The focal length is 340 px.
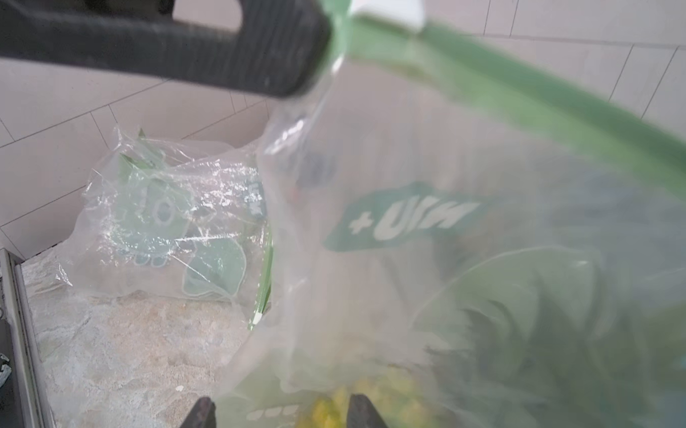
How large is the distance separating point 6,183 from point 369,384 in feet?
2.428

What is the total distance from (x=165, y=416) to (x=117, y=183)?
1.136 feet

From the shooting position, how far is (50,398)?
35.1cm

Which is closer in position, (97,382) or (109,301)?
(97,382)

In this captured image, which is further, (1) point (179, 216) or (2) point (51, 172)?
(2) point (51, 172)

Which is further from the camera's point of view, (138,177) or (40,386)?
(138,177)

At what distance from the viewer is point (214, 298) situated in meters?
0.454

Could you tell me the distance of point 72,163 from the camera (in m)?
0.598

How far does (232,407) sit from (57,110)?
2.138 ft

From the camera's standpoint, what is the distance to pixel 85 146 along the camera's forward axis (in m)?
0.606

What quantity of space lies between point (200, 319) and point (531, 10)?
1.965ft

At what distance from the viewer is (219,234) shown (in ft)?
1.601

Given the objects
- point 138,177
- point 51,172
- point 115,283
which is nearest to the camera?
point 115,283

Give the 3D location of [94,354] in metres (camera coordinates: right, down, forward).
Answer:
(-0.327, 0.174, 0.391)

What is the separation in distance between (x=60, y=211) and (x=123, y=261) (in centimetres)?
30.1

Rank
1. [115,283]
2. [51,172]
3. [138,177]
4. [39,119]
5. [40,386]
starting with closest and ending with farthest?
[40,386] < [115,283] < [138,177] < [39,119] < [51,172]

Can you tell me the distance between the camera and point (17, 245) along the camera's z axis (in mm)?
568

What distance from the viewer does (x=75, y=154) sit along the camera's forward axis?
0.597 m

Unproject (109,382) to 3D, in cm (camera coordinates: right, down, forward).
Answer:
(-28.4, 19.2, 36.5)

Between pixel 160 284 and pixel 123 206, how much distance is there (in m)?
0.135

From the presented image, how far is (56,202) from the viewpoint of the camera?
0.596 m

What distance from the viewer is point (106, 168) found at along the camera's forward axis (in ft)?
1.647

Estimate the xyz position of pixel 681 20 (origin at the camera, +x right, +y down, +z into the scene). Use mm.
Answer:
(353, -194, 443)
